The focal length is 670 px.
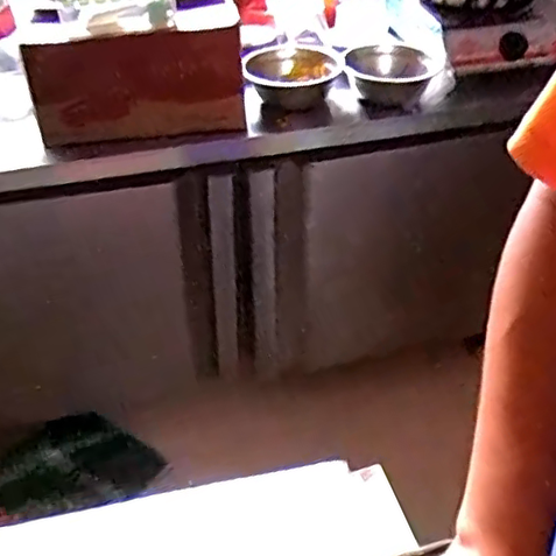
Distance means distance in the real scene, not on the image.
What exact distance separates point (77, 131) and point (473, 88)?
2.452 ft

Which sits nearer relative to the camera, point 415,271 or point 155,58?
point 155,58

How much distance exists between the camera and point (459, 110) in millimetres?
1304

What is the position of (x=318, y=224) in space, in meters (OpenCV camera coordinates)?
(0.079, -0.105, 1.310)

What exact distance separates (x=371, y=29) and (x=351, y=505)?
3.861 feet

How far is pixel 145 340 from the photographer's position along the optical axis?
53.69 inches

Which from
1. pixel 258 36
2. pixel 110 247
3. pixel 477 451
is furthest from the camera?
pixel 258 36

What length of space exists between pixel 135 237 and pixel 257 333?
0.378 m

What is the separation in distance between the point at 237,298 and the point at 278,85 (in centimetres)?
43.1

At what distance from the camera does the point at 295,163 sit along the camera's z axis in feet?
3.939

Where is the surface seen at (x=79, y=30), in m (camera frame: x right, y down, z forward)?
(-0.315, -0.393, 1.047)

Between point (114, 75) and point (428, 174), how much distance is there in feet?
2.114

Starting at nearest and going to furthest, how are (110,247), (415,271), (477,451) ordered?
(477,451)
(110,247)
(415,271)

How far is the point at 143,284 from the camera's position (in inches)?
50.43

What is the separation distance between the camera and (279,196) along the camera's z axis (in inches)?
48.62

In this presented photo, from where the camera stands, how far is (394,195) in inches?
52.79

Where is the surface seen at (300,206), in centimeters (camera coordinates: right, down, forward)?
(4.1, -13.4, 126.1)

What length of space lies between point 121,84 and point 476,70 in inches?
26.35

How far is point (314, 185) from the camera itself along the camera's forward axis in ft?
4.118

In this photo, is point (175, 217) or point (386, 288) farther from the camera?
point (386, 288)

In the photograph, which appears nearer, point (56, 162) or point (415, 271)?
point (56, 162)

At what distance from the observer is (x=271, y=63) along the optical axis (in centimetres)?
127.0

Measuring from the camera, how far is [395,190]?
4.394ft
